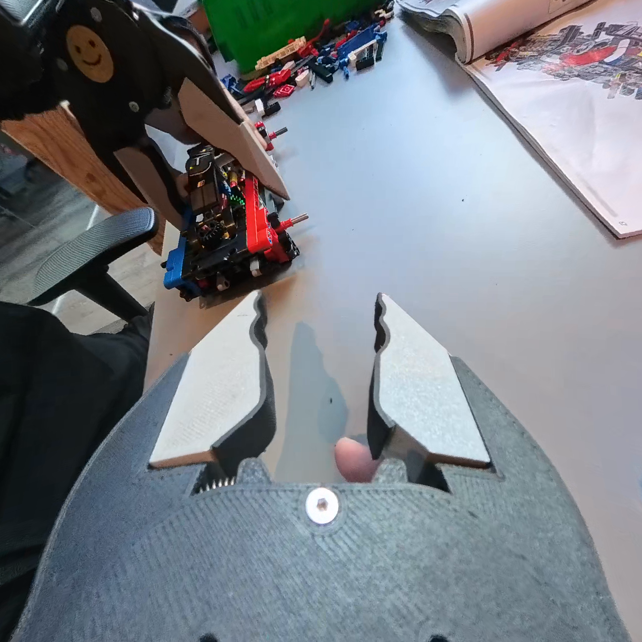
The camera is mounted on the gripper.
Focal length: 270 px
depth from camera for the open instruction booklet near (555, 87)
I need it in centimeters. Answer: Looks like 21.2 centimeters.
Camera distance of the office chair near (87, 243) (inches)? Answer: Roughly 16.1 inches.
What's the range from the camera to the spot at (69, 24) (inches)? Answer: Looks like 6.3 inches.
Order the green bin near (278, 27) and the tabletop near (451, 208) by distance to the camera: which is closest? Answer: Looks like the tabletop.
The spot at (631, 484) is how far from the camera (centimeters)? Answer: That's 10.7 centimeters.
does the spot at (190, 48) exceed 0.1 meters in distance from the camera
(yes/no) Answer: yes
